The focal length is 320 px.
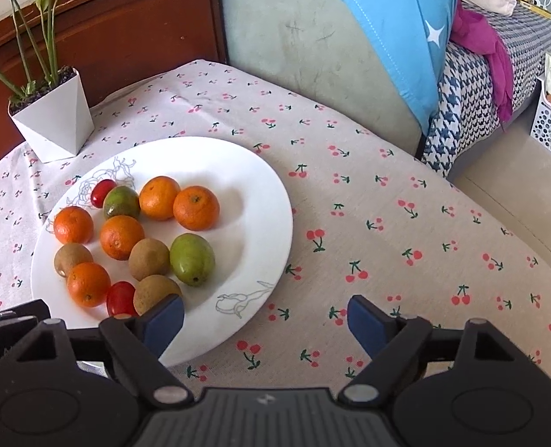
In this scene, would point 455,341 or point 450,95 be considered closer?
point 455,341

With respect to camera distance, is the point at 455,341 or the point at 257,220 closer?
the point at 455,341

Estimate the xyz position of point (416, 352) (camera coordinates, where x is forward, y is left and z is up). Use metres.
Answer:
(0.071, -0.036, -0.032)

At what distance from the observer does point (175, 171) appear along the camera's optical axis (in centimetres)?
26.3

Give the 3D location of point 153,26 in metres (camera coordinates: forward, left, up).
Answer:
(0.356, 0.162, 0.267)

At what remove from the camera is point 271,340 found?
0.180 metres

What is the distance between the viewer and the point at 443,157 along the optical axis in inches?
14.32

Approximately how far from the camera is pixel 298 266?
207 millimetres

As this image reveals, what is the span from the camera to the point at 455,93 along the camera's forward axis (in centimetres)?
32.0

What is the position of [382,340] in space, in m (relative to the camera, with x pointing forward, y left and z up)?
(0.095, -0.034, -0.037)

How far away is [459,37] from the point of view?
0.321 m

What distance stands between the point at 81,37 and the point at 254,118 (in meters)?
0.253

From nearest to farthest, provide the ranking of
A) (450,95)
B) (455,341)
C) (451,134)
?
(455,341) → (450,95) → (451,134)

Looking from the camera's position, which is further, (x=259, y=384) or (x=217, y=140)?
(x=217, y=140)

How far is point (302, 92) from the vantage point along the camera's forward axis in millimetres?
396

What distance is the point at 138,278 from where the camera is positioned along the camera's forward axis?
0.620ft

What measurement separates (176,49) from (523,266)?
0.484m

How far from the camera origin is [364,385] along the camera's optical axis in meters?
0.059

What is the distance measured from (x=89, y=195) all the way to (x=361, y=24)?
29.4cm

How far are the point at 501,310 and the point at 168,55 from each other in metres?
0.483

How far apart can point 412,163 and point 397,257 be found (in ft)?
0.321

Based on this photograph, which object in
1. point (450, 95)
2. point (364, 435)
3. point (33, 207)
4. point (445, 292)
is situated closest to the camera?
point (364, 435)

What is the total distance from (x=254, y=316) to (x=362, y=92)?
257 mm
